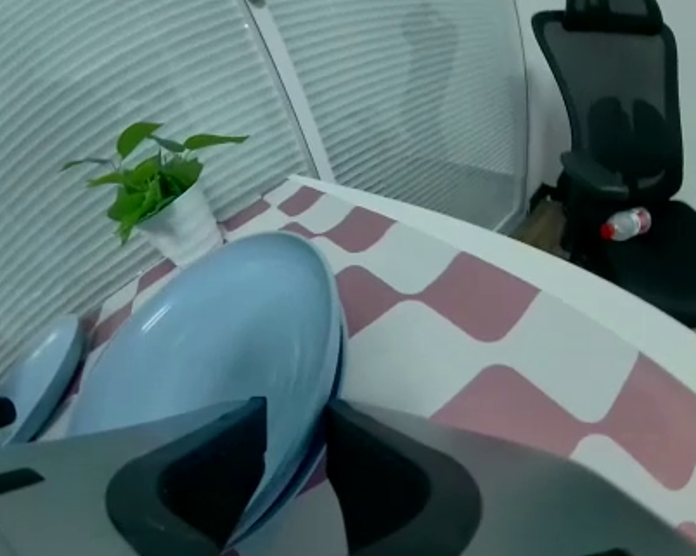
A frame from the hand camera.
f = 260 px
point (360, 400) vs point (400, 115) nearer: point (360, 400)
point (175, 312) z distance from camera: 19.8cm
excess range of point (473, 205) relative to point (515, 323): 83.3cm
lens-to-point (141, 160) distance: 32.7cm
